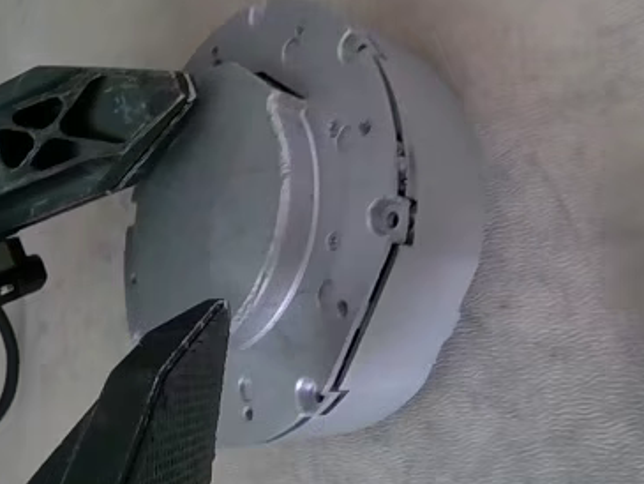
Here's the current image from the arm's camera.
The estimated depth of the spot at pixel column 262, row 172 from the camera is 12.5 centimeters.
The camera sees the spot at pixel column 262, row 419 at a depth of 12.4 centimeters.
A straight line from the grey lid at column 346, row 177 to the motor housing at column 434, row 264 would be 2.2 centimeters long.
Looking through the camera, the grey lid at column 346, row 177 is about 11.8 centimeters away.
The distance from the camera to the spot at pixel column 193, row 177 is 14.2 centimeters.
